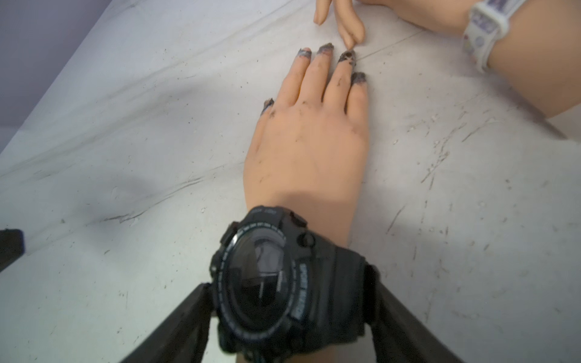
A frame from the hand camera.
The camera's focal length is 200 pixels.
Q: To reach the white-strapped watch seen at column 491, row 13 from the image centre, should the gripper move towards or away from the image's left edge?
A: Away from.
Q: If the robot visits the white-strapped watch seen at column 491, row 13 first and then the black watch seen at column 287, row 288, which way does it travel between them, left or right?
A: Left.
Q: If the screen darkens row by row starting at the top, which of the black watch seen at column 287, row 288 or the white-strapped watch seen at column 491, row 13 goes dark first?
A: The white-strapped watch.
